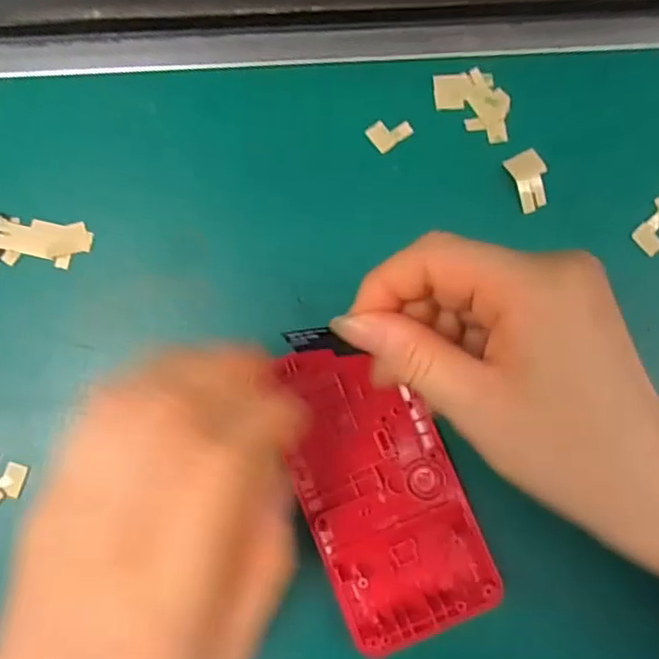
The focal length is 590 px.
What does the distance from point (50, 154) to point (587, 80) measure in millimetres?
242

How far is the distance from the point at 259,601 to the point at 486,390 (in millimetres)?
90

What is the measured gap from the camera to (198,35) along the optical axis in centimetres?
26.4

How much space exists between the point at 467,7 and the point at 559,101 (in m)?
0.060

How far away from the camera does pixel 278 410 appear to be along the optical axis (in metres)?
0.164

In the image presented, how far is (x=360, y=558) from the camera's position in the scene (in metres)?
0.236

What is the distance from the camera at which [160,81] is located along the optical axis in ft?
0.855

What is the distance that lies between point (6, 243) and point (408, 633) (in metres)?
0.228

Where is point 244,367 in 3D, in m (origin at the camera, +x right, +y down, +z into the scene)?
(-0.024, 0.011, 0.165)

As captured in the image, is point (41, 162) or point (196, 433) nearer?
point (196, 433)

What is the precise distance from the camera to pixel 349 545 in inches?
9.24

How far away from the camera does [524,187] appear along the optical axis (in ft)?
0.856

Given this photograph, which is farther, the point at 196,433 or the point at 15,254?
the point at 15,254

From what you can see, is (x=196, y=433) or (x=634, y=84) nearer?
(x=196, y=433)

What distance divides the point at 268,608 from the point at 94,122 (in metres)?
0.209

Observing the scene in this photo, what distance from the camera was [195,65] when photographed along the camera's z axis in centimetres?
26.2

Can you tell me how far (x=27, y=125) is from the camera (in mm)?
255

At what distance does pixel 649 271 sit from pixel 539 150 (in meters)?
0.073

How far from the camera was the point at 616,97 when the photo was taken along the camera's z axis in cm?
26.6

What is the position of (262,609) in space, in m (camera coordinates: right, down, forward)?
(-0.019, 0.080, 0.169)

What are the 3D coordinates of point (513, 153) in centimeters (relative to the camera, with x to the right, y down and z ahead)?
(8.3, -8.0, 26.5)
